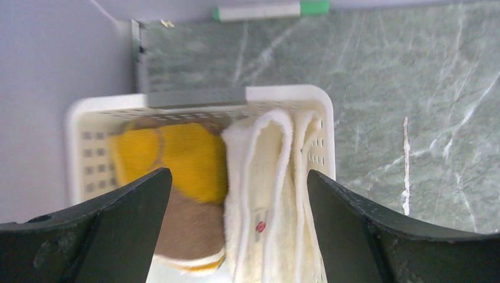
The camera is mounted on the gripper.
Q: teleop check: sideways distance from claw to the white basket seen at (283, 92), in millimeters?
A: Right 31 mm.
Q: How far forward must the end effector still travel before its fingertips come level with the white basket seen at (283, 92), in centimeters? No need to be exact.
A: 7 cm.
